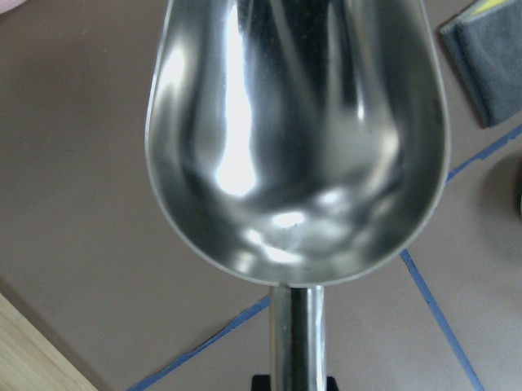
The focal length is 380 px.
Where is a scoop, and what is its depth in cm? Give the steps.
Position in the image: (296, 134)
Edge pixels: (156, 195), (439, 195)
Span in the image = 439 - 156 = 283 px
Real span ≈ 11.5 cm
Depth = focal length · real span / span in the image = 380 · 11.5 / 283 = 15.4 cm
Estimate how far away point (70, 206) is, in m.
0.346
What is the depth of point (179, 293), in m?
0.374
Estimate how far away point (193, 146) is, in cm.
15.4
